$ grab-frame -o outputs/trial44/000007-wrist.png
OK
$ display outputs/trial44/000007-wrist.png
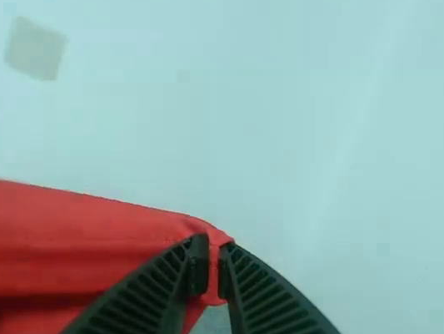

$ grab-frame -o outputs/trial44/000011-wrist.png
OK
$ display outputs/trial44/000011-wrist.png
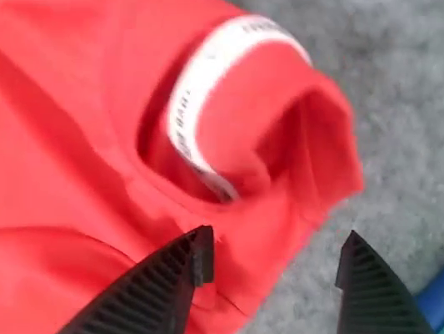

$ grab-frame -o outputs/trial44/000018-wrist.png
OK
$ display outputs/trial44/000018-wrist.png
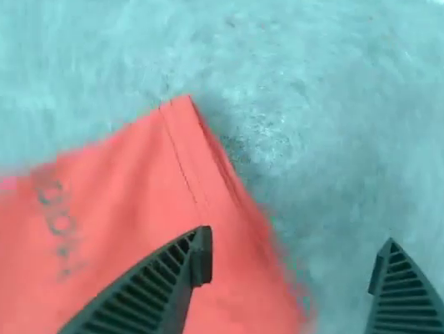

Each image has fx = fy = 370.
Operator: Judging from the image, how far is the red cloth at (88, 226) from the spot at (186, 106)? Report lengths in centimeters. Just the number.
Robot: 8.3
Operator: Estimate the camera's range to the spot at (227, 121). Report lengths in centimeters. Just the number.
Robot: 22.6
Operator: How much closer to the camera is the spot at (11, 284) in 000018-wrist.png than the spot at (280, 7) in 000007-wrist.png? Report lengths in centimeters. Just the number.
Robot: 34.9
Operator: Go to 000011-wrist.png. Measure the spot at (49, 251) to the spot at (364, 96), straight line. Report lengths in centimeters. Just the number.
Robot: 13.4
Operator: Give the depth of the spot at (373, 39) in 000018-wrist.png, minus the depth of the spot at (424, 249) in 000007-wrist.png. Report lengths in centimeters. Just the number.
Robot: -31.2
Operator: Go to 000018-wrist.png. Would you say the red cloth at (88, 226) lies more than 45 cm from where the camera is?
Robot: No.
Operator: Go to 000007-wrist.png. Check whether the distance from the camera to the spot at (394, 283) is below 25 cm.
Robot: No.
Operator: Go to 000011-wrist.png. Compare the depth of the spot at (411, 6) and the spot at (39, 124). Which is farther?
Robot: spot at (39, 124)
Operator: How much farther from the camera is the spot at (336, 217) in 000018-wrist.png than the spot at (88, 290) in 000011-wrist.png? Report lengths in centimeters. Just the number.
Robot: 6.1
